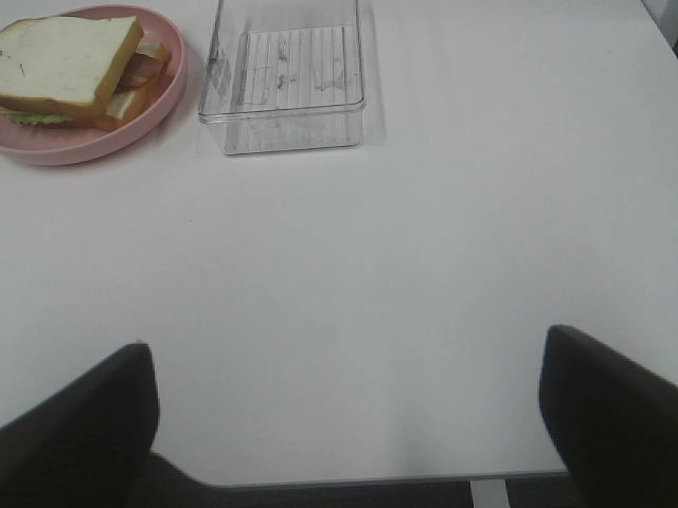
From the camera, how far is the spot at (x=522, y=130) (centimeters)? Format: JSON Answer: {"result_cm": 43.2}
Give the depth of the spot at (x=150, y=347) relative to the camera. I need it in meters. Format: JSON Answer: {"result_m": 0.354}
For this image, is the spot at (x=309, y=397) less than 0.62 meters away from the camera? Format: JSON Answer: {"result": true}
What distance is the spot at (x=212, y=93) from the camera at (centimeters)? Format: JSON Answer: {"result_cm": 44.5}
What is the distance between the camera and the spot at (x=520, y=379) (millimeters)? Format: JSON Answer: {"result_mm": 321}
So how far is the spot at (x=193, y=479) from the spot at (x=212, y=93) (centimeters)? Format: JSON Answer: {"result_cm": 29.5}
